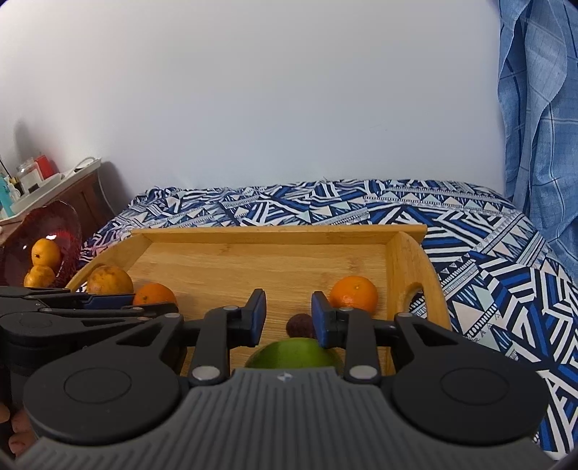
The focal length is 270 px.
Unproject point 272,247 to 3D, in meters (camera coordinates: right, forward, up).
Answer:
(-0.015, 0.283, -0.018)

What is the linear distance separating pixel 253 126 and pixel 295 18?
0.227 m

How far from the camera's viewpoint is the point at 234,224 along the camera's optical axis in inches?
14.72

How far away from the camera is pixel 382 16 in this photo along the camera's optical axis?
32.5 cm

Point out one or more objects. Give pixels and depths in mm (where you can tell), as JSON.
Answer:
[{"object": "big mottled orange", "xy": [109, 279], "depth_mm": 216}, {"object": "small orange", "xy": [154, 294], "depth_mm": 206}, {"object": "wooden tray", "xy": [275, 231], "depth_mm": 283}, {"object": "dark red date", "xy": [299, 325], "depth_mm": 172}, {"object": "green fruit", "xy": [293, 354]}, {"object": "red glass bowl", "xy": [54, 228]}]

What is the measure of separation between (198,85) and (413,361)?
1.836 feet

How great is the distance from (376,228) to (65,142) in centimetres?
91.5

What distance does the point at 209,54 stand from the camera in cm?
42.2

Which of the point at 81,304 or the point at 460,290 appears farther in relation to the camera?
the point at 460,290

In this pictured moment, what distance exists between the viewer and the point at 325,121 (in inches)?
18.06

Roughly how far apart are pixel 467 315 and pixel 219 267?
0.241 metres

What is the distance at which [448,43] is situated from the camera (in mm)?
317

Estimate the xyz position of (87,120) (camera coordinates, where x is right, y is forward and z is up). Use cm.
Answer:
(-55.4, 55.3, 30.8)

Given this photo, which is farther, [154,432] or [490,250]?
[490,250]

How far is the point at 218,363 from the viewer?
62 mm

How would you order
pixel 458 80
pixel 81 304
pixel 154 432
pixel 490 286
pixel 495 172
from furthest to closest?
1. pixel 495 172
2. pixel 458 80
3. pixel 490 286
4. pixel 81 304
5. pixel 154 432

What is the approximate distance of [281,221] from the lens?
0.360m

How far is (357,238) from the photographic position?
260 millimetres
